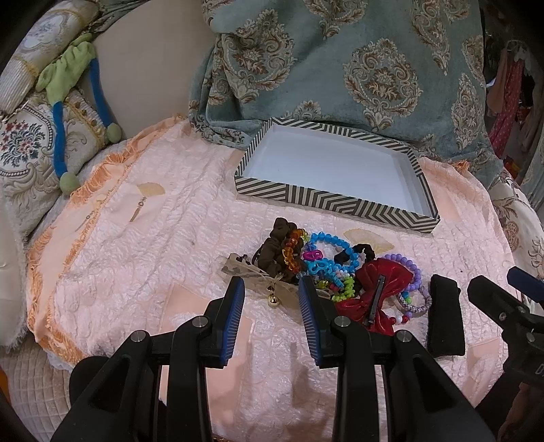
State how much farther from the camera the spot at pixel (444,233) is than the spot at pixel (310,270). I need it in metres. Number only.
0.050

Please identify which of the spot at pixel (448,262) and the spot at pixel (409,144) is nearest the camera.
spot at pixel (448,262)

please estimate depth for the spot at pixel (159,235)
I need it in metres. Number only.
0.263

